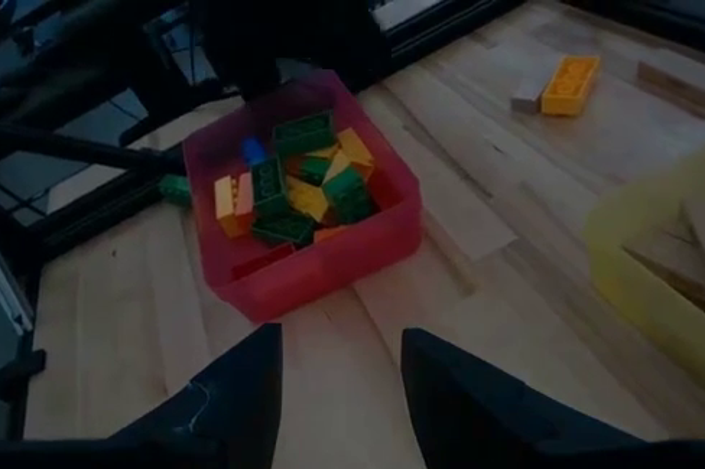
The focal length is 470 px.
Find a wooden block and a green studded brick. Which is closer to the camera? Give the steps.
Wooden block: at (679, 74), depth ≈ 40.2 cm
Green studded brick: at (304, 136), depth ≈ 47.7 cm
Comparison: 40.2 < 47.7
Closer: wooden block
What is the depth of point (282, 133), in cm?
49.3
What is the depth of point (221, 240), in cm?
45.5
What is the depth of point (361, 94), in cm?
58.1
